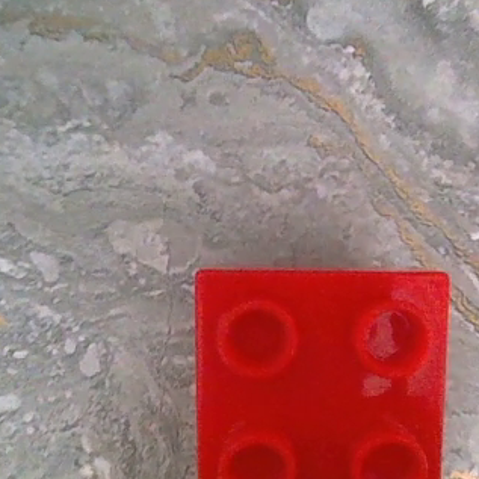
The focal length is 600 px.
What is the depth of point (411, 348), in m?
0.074
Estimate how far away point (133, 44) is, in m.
0.092
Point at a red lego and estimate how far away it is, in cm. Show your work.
Location: (322, 363)
Opposite edges: (200, 477), (438, 477)
Apparent size = 438 - 200 = 238 px
Actual size ~ 3.1 cm
Depth = focal length * actual size / apparent size = 600 * 3.1 / 238 = 7.8 cm
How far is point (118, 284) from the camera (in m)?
0.097
